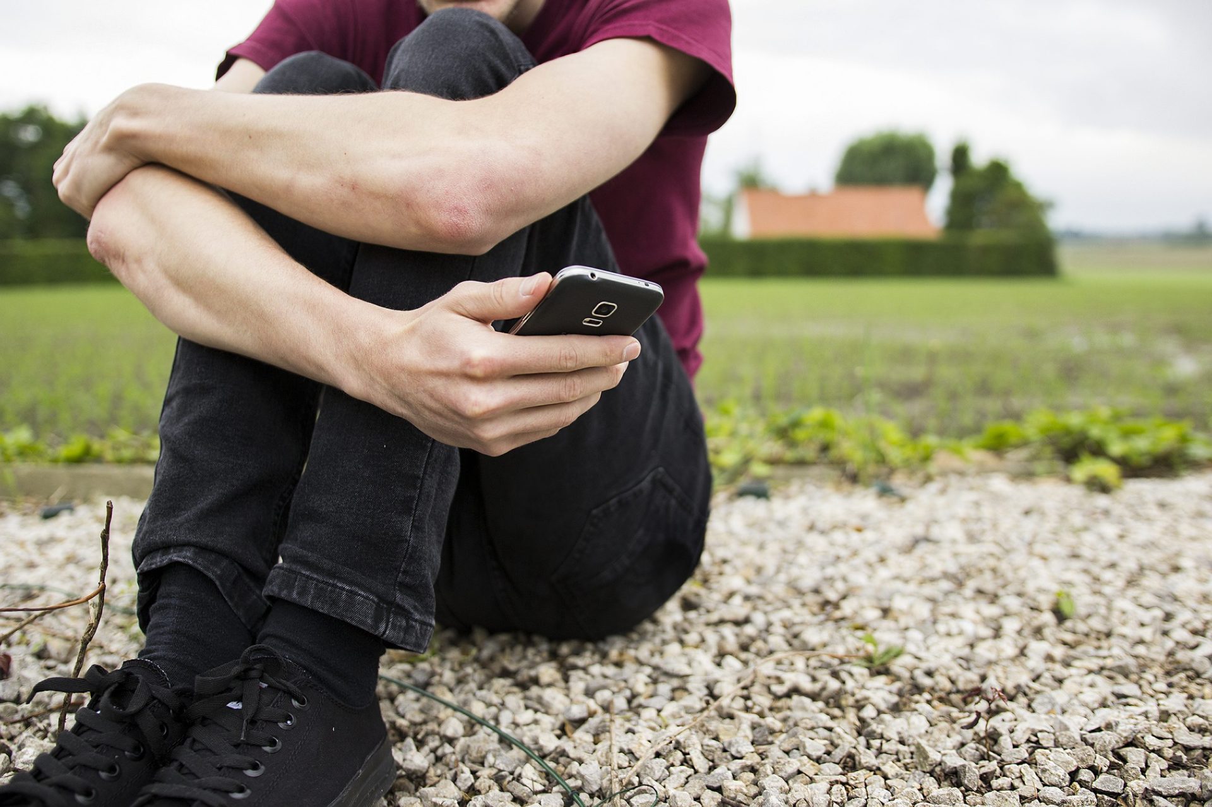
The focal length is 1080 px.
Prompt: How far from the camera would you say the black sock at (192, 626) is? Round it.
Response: roughly 0.86 m

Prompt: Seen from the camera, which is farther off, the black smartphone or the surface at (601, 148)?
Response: the surface at (601, 148)

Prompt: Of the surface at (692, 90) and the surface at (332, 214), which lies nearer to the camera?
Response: the surface at (332, 214)

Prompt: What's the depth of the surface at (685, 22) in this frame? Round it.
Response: roughly 0.97 m

